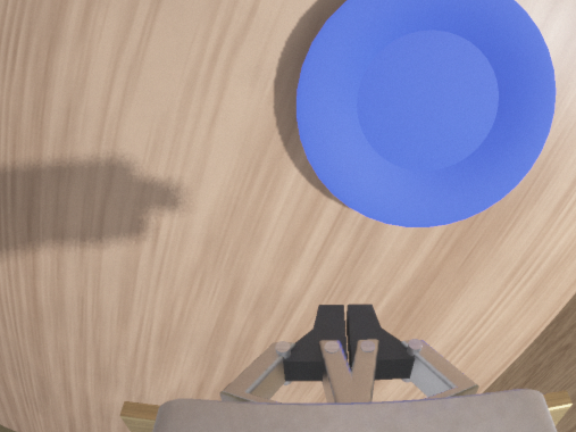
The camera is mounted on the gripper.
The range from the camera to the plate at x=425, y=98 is 22.3 cm.
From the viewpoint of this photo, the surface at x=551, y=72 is 19.7 cm away.
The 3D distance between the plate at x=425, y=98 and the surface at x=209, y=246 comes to 16.9 cm.
